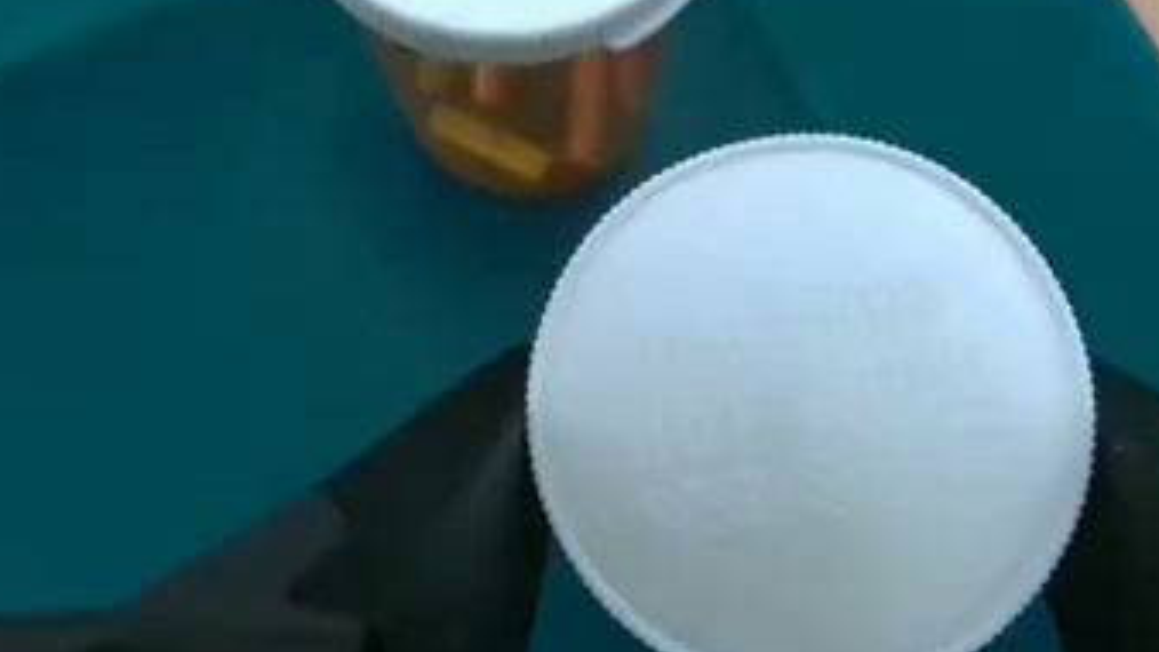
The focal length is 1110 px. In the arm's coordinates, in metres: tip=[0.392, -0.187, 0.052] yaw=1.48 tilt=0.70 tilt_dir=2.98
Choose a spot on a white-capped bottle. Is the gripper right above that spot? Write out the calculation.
White-capped bottle: pixel (810, 420)
Where the gripper would land: (756, 378)
Offset right in the image ≈ 0.001 m
Offset up in the image ≈ -0.008 m
Image right, in the arm's axes = (cos(yaw), sin(yaw)) = (cos(1.48), sin(1.48)) = (0.091, 0.996)
Image up, in the arm's axes = (-sin(yaw), cos(yaw)) = (-0.996, 0.091)
Move = offset right · image right + offset up · image up = 0.001 · (0.091, 0.996) + (-0.008) · (-0.996, 0.091) = (0.008, 0.000) m
Target = tip + move = (0.392, -0.187) + (0.008, 0.000) = (0.400, -0.187) m
Distance to move = √(0.008² + 0.000²) = 0.008 m
Lined up (within 0.02 m)? 0.008 < 0.02, so yes
